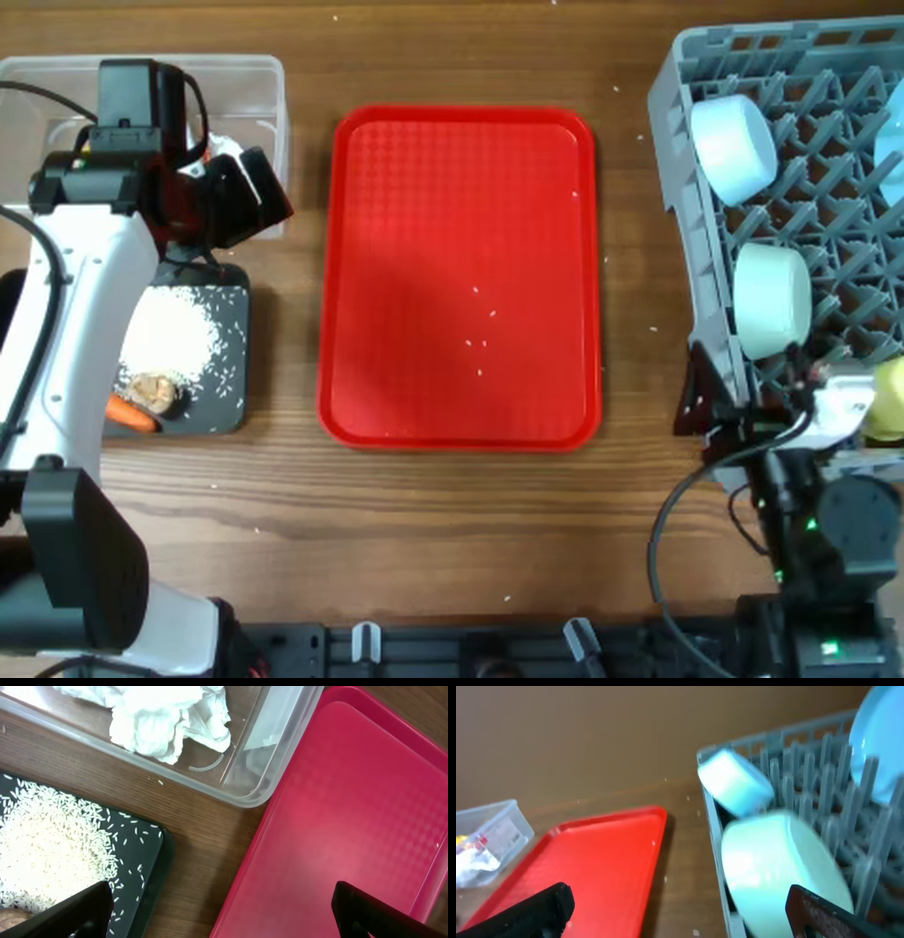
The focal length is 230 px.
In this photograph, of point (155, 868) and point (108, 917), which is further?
point (155, 868)

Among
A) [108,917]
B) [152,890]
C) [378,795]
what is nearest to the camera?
[108,917]

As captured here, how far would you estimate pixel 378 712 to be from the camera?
26.4cm

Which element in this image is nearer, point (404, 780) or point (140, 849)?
point (140, 849)

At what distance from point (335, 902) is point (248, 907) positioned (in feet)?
0.60

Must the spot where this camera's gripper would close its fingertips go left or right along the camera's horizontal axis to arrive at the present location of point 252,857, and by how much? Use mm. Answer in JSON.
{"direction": "right", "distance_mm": 32}

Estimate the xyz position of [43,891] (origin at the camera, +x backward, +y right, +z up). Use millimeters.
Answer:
(-205, -165, -72)

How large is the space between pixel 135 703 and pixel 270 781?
0.379 feet

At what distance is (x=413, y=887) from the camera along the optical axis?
32.5 cm

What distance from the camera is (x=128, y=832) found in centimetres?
21.8

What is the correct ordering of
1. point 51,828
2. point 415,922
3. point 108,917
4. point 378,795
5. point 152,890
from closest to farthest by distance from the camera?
point 415,922 < point 108,917 < point 51,828 < point 152,890 < point 378,795

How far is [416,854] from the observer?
319 mm

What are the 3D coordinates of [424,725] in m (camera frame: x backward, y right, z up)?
(-0.295, 0.264, 0.114)

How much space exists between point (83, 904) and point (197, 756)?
0.572 feet

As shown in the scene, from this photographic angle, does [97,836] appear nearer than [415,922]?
No

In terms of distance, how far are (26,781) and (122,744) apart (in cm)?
9.0

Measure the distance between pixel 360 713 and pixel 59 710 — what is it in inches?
12.43

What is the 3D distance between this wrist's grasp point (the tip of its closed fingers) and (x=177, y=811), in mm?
148

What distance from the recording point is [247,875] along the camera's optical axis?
0.26 m

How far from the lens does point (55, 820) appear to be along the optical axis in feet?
0.66

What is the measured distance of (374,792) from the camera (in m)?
0.29

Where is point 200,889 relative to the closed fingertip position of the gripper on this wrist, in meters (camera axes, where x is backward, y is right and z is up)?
(-0.152, -0.025, -0.050)

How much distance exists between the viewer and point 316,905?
286 millimetres

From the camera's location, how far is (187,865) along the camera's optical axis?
0.24 metres

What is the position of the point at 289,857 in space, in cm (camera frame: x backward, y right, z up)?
(-26.8, 7.7, -5.3)

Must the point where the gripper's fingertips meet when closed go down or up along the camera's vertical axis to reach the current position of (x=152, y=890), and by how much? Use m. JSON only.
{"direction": "down", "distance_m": 0.046}

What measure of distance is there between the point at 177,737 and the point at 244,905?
19.4 centimetres
